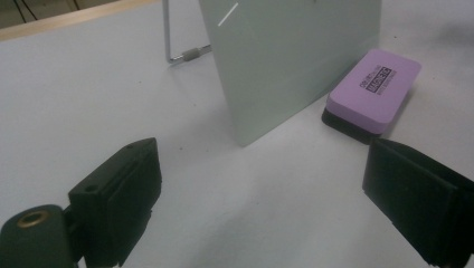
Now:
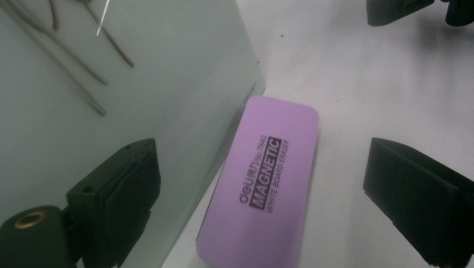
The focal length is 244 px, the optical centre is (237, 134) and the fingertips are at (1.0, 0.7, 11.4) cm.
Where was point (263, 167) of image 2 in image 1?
[377, 77]
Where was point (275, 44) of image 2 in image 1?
[389, 40]
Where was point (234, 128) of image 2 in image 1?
[354, 65]
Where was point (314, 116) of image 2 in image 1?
[417, 67]
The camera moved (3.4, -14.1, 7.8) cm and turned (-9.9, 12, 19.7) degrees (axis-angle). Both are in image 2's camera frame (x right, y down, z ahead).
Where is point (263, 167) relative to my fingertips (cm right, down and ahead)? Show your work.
Match in image 1: (377, 77)
Lens distortion: small
Without the rotation = (377, 77) rotated by (9.9, -12, -19.7) degrees = (290, 2)
Parallax in y = 2 − 167 = -165 px
Pixels from centre = 2 − 134 = -132 px
Depth = (focal length × move down − pixels from centre × move ahead) / parallax = (244 × (-14.1) − (-132) × 7.8) / (-165) = (-3440.4 − (-1029.6)) / (-165) = -2410.8 / (-165) = 14.6 cm
Right of the camera = (x − centre x) × depth / focal length = (263 − 237) × 14.6 / 244 = 1.6 cm
Down from the camera = (y − centre y) × depth / focal length = (167 − 134) × 14.6 / 244 = 2.0 cm
Offset = (right, down, depth) − fingertips = (1.6, 2.0, 14.6) − (1.0, 0.7, 11.4) = (0.6, 1.3, 3.2) cm
Between the fingers? no
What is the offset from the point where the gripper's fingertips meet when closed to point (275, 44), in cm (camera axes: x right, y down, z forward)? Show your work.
Match in image 1: (389, 40)
Lens distortion: small
Without the rotation = (389, 40) rotated by (9.9, -12, -19.7) degrees = (291, -40)
Parallax in y = -40 − 44 = -84 px
Pixels from centre = -40 − 134 = -174 px
Depth = (focal length × move down − pixels from centre × move ahead) / parallax = (244 × (-14.1) − (-174) × 7.8) / (-84) = (-3440.4 − (-1357.2)) / (-84) = -2083.2 / (-84) = 24.8 cm
Right of the camera = (x − centre x) × depth / focal length = (275 − 237) × 24.8 / 244 = 3.9 cm
Down from the camera = (y − centre y) × depth / focal length = (44 − 134) × 24.8 / 244 = -9.1 cm
Offset = (right, down, depth) − fingertips = (3.9, -9.1, 24.8) − (1.0, 0.7, 11.4) = (2.9, -9.8, 13.4) cm
Between the fingers? no
